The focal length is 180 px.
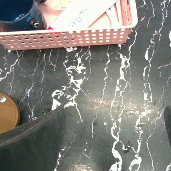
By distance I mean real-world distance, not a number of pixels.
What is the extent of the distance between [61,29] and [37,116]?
185mm

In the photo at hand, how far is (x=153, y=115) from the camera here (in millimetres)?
368

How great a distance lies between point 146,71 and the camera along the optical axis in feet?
1.293

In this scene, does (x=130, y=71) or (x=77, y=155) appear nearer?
(x=77, y=155)

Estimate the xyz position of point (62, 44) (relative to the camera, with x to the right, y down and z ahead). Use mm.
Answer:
(-48, -91, 408)

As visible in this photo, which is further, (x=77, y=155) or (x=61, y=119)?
(x=77, y=155)

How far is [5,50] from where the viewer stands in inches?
17.21

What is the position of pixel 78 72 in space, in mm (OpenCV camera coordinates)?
(-13, -29, 408)

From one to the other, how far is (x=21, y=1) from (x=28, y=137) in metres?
0.389

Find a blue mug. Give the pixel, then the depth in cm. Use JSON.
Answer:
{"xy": [13, 7], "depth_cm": 41.4}

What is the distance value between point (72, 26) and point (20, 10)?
0.413ft

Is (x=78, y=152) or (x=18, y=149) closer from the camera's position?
(x=18, y=149)

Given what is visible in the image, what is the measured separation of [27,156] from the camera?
90mm

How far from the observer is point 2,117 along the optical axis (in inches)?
14.58

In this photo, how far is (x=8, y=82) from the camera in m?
0.416

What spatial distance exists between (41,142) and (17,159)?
2.5 cm

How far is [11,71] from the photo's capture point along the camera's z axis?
0.423m

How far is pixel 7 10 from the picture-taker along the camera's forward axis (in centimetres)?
41.0

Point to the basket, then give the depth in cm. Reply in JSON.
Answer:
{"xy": [67, 36], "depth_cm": 37.1}
